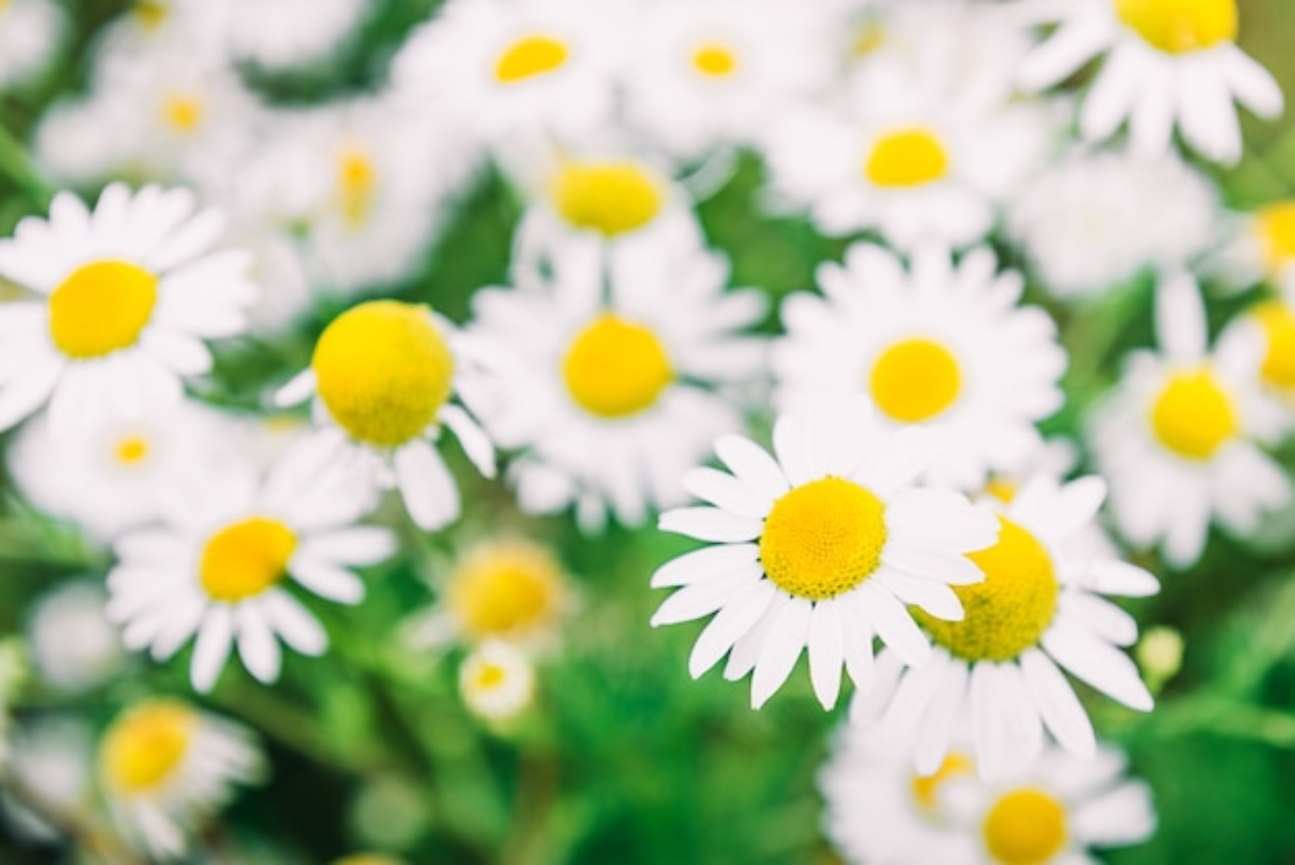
lens-to-daisy flower at (818, 551) distance = 5.5 inches
nearer item, the spot at (365, 402) vs the spot at (1194, 110) = the spot at (365, 402)
camera range to the yellow pollen disc at (383, 371) = 6.2 inches
the spot at (617, 257) distance from viewpoint = 7.9 inches
distance the daisy flower at (818, 551) to the yellow pollen disc at (383, 371) = 1.4 inches
the spot at (365, 458) camera distance = 6.4 inches
spatial distance the spot at (365, 458) to the spot at (1194, 110) = 2.9 inches
d(the spot at (617, 257), the spot at (365, 402)) = 1.9 inches
